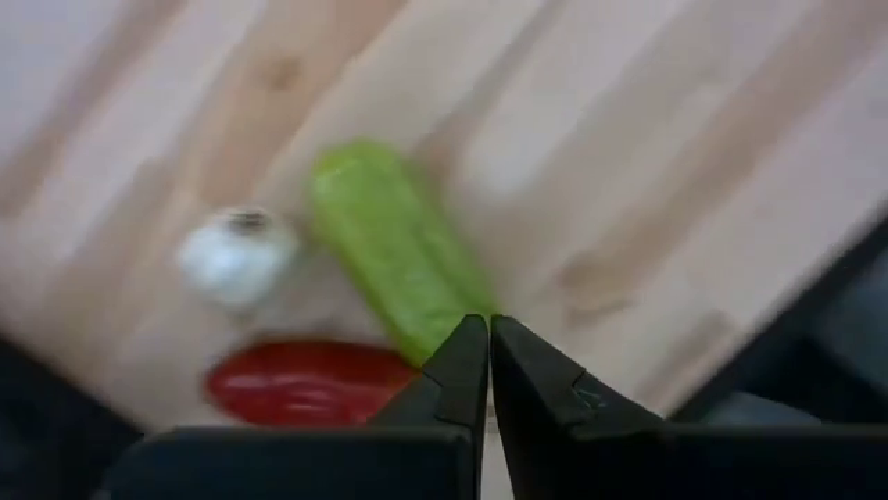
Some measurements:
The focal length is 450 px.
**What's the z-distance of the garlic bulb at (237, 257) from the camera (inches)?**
6.6 in

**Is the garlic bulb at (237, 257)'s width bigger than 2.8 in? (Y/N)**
N

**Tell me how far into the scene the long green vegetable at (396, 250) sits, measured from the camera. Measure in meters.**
0.168 m

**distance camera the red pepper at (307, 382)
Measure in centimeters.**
19.6 cm

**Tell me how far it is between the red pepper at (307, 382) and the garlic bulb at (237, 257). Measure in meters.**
0.064 m

